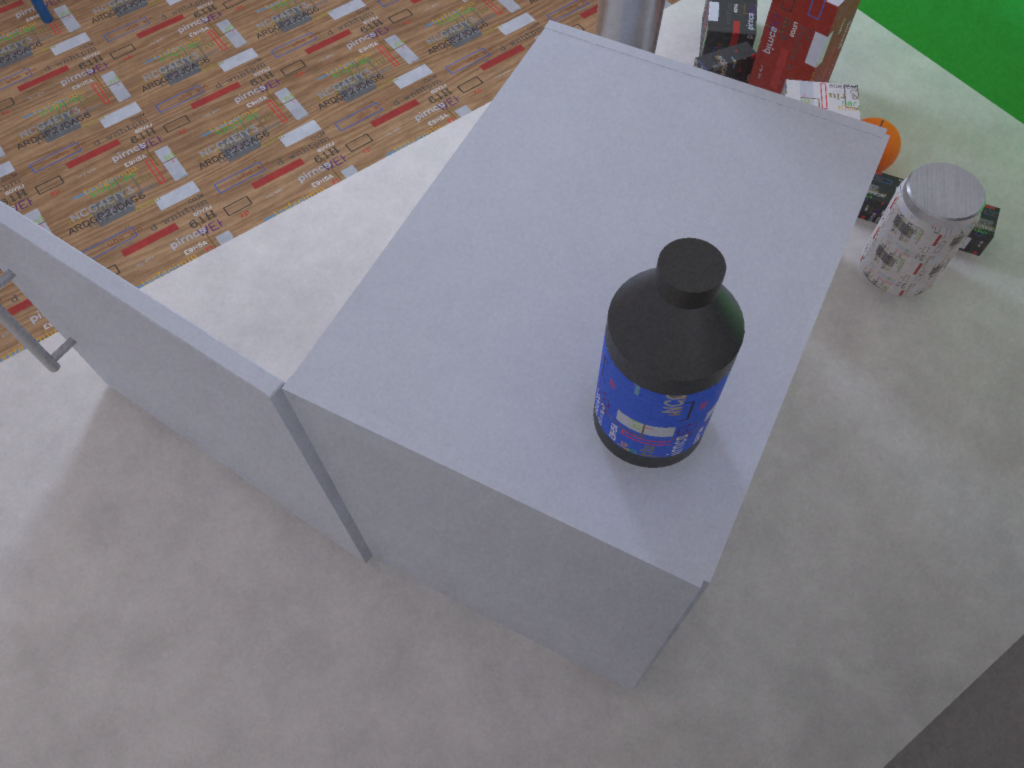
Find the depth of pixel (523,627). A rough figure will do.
Looks like 75 centimetres.
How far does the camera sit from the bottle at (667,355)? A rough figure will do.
39 centimetres from the camera.
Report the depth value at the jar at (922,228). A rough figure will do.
It's about 86 centimetres away.
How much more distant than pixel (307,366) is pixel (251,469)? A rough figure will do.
Looks like 26 centimetres.
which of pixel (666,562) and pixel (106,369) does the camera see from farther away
Pixel (106,369) lies farther out.
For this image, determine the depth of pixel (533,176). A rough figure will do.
59 centimetres, roughly.
